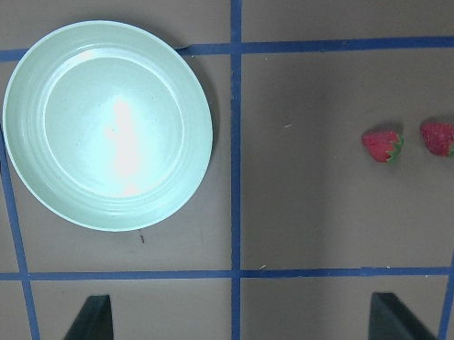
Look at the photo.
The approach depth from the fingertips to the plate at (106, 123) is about 27.2 cm.
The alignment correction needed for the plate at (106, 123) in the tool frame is 11.7 cm to the left and 5.6 cm up.
